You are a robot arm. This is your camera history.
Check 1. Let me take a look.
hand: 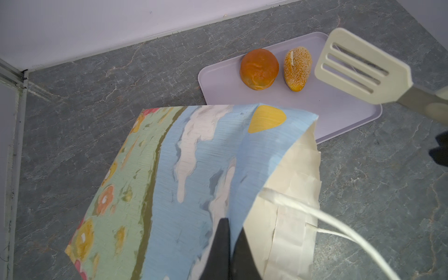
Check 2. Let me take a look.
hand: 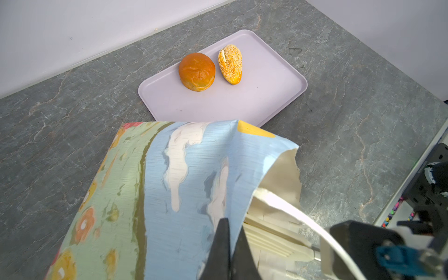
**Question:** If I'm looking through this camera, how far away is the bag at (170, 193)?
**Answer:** Maybe 0.156 metres.

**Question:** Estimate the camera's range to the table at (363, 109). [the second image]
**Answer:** It's about 0.424 metres away.

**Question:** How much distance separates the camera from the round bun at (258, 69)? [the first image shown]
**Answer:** About 0.358 metres.

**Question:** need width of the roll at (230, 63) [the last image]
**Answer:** 0.057 metres or so.

